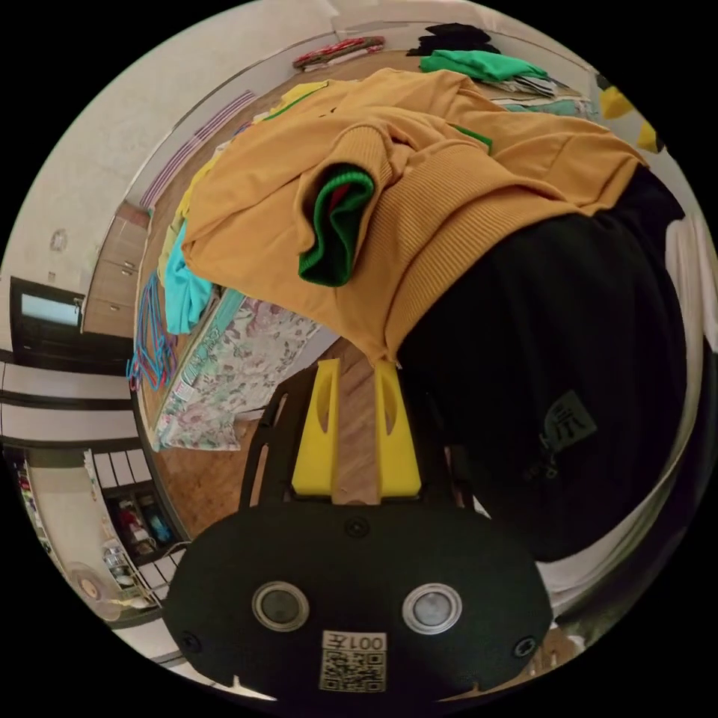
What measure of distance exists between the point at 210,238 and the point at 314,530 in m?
0.35

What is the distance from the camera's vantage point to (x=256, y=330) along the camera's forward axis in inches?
14.78

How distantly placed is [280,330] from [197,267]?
0.22 meters

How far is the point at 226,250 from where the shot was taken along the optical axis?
0.22 meters

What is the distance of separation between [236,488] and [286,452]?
143.4 cm

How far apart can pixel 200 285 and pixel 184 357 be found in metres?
0.16

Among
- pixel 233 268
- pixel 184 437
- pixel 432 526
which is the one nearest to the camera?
pixel 432 526

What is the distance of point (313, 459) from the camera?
0.227 feet

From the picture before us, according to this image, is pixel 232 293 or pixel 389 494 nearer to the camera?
pixel 389 494

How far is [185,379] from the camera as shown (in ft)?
1.11

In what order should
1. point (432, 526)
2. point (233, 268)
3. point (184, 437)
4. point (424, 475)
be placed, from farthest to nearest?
point (184, 437) → point (233, 268) → point (424, 475) → point (432, 526)

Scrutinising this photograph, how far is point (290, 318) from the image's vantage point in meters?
0.42

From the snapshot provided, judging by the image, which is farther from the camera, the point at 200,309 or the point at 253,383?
the point at 253,383

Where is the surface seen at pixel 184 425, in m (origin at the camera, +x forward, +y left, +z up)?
(0.427, 0.482, -0.163)

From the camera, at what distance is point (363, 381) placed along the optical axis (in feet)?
2.64

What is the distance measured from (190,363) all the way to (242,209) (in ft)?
0.98

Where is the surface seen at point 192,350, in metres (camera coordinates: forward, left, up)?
(0.320, 0.324, 0.027)

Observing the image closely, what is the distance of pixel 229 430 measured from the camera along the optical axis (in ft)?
2.21

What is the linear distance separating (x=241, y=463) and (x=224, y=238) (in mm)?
1262

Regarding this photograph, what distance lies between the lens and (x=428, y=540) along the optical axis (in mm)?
42

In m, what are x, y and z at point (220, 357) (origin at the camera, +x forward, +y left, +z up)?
(0.357, 0.282, 0.015)

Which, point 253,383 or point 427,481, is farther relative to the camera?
point 253,383

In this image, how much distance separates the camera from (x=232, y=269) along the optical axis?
224 mm
